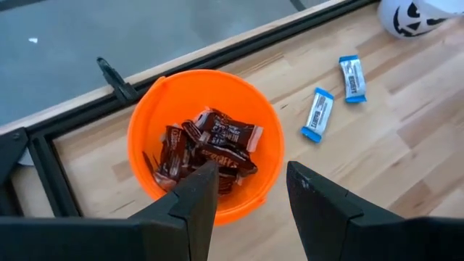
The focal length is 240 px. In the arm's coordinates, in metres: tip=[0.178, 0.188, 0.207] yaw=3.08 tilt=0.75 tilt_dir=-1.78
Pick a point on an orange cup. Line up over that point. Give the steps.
Orange cup: pixel (196, 90)
Spot straight below the gripper: (218, 209)
Offset right in the image ≈ -0.035 m
Offset up in the image ≈ 0.120 m
Image right, in the arm's axes = (cos(yaw), sin(yaw)) = (cos(3.08), sin(3.08)) = (-0.998, 0.062)
Image up, in the arm's axes = (-sin(yaw), cos(yaw)) = (-0.062, -0.998)
Move = offset right × image right + offset up × image up = -0.035 × (-0.998, 0.062) + 0.120 × (-0.062, -0.998) = (0.027, -0.122) m
Target = tip + move = (0.178, 0.188) + (0.027, -0.122) = (0.205, 0.066) m
Length of the move = √(0.027² + (-0.122)²) = 0.125 m
Lined up before moving (within 0.02 m)? 0.125 ≥ 0.02, so no
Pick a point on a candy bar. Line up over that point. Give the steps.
Candy bar: pixel (350, 62)
Spot straight below the gripper: (218, 209)
Offset right in the image ≈ 0.223 m
Offset up in the image ≈ 0.245 m
Image right, in the arm's axes = (cos(yaw), sin(yaw)) = (cos(3.08), sin(3.08)) = (-0.998, 0.062)
Image up, in the arm's axes = (-sin(yaw), cos(yaw)) = (-0.062, -0.998)
Move = offset right × image right + offset up × image up = 0.223 × (-0.998, 0.062) + 0.245 × (-0.062, -0.998) = (-0.238, -0.231) m
Target = tip + move = (0.178, 0.188) + (-0.238, -0.231) = (-0.060, -0.043) m
Length of the move = √((-0.238)² + (-0.231)²) = 0.332 m
Lined up before moving (within 0.02 m)? 0.332 ≥ 0.02, so no
